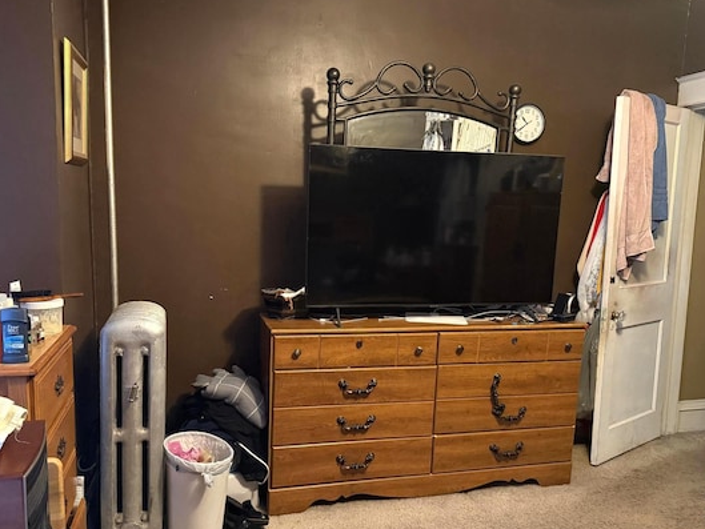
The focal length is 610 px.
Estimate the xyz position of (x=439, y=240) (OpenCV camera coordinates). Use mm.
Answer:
(404, -111, 2844)

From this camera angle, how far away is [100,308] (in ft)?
9.09

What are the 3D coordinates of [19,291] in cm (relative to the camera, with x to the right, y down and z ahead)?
(-100, 8, 179)

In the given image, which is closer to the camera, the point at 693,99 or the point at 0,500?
the point at 0,500

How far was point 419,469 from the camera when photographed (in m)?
2.76

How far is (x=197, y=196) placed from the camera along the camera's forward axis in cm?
286

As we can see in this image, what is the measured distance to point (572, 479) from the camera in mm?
3070

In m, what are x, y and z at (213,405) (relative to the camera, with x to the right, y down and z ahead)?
(-0.61, 0.62, 2.62)

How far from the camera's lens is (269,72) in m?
2.90

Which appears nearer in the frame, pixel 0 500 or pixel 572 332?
pixel 0 500

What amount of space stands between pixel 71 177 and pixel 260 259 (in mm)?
969

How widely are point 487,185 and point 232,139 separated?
4.02 feet

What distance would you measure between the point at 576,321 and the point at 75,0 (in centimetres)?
265

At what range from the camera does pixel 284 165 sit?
2.97 meters

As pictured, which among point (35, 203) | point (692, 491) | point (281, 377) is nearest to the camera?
point (35, 203)

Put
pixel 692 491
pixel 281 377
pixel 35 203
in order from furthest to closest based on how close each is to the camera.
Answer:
pixel 692 491, pixel 281 377, pixel 35 203

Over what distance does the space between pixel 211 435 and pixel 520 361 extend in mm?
1443

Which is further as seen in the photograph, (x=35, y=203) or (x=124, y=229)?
(x=124, y=229)

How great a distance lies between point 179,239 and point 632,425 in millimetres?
2681

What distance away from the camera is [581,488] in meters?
2.97

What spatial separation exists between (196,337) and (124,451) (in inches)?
30.9

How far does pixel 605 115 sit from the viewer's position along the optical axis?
343 cm

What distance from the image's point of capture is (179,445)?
2411 millimetres
